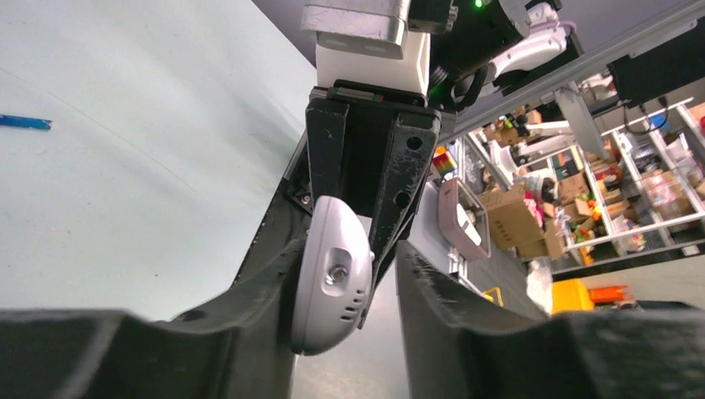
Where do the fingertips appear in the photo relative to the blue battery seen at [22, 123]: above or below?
below

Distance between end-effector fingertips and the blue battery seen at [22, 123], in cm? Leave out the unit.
39.4

